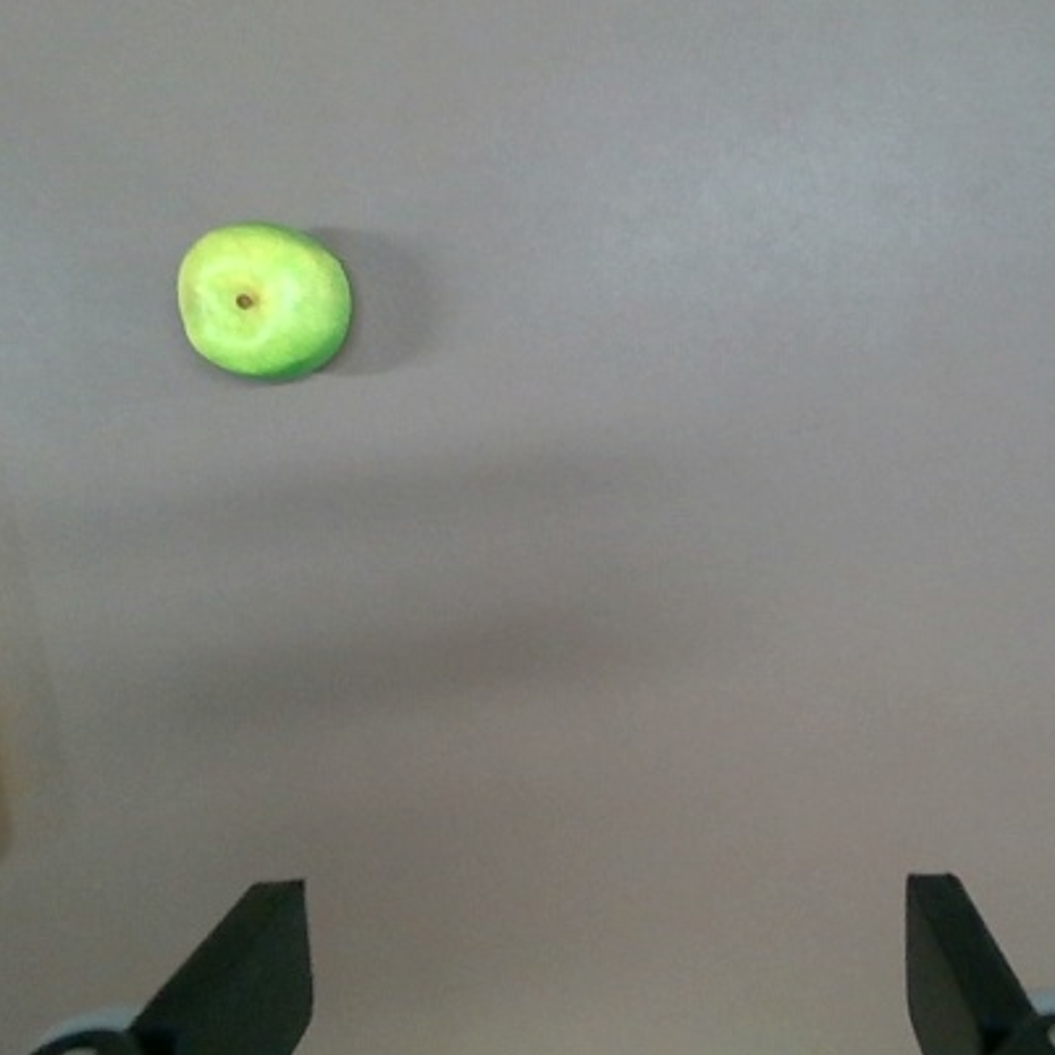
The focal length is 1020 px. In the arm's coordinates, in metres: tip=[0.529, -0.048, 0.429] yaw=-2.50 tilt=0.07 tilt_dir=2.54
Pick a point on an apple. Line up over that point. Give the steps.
Apple: at (266, 303)
Where the gripper would land: (631, 491)
Offset right in the image ≈ -0.175 m
Offset up in the image ≈ 0.106 m
Image right, in the arm's axes = (cos(yaw), sin(yaw)) = (cos(-2.50), sin(-2.50)) = (-0.801, -0.598)
Image up, in the arm's axes = (-sin(yaw), cos(yaw)) = (0.598, -0.801)
Move = offset right * image right + offset up * image up = -0.175 * (-0.801, -0.598) + 0.106 * (0.598, -0.801) = (0.204, 0.020) m
Goal = tip + move = (0.529, -0.048) + (0.204, 0.020) = (0.733, -0.028) m
Length of the move = sqrt(0.204^2 + 0.020^2) = 0.205 m
Lined up before the move (within 0.02 m)? 0.205 >= 0.02, so no
